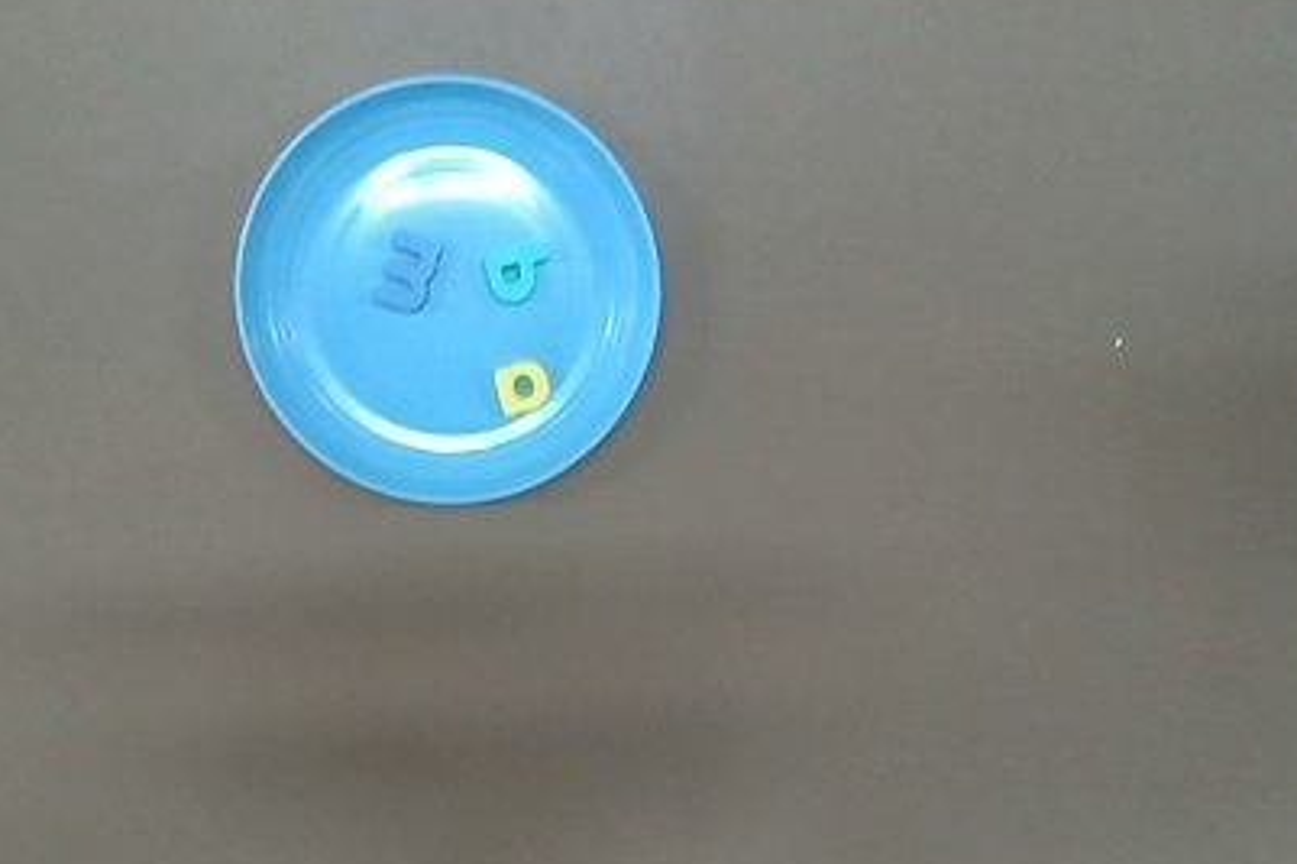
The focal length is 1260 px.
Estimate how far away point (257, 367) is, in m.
0.585
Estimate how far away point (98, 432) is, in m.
0.614
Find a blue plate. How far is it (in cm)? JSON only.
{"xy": [451, 270], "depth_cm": 59.9}
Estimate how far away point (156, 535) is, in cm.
62.5
